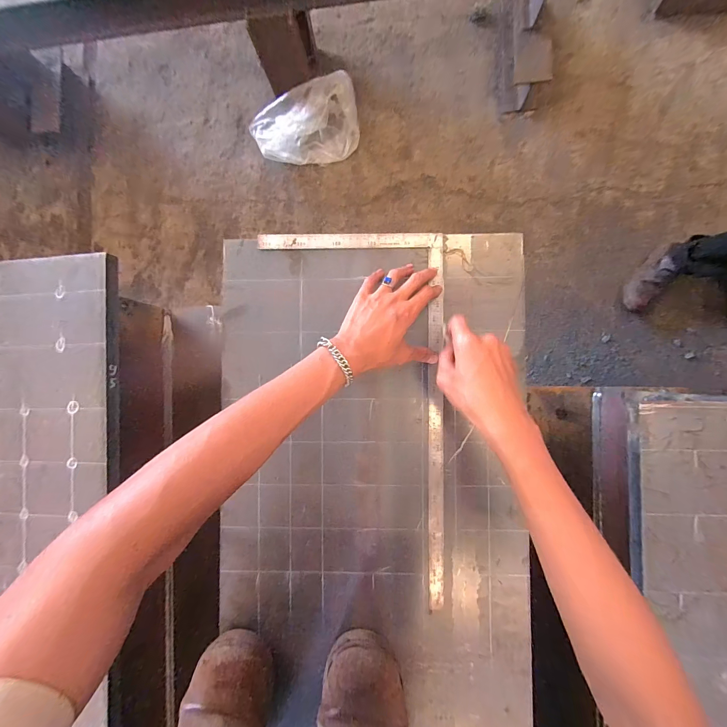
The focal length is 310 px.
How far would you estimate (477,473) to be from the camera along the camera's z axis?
1.433 feet

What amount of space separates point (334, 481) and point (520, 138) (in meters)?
1.415

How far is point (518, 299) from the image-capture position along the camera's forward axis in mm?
435

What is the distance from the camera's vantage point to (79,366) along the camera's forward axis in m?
0.470

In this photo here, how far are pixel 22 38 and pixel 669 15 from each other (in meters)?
2.334

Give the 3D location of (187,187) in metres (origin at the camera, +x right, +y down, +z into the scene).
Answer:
(-0.721, -0.719, 1.289)

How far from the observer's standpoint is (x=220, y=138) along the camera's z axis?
1.294 meters

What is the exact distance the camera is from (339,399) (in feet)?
1.449

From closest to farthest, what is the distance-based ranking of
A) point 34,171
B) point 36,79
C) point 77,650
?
point 77,650 < point 36,79 < point 34,171

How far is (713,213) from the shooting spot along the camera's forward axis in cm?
118.0

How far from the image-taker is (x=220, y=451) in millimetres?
235

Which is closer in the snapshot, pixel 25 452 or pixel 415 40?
pixel 25 452

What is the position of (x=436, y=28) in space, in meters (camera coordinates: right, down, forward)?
(0.287, -1.325, 1.244)

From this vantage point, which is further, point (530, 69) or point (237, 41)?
point (237, 41)

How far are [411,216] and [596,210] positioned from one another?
667 millimetres

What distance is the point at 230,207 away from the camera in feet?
4.254

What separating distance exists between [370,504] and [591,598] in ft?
0.838

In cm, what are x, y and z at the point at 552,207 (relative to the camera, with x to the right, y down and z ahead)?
(70.0, -57.9, 116.8)

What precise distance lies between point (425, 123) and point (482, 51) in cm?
37.5

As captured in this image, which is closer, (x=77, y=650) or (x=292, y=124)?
(x=77, y=650)

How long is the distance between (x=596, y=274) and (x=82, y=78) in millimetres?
2200

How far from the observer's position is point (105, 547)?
7.19 inches

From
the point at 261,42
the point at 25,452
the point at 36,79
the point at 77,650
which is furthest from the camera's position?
the point at 36,79
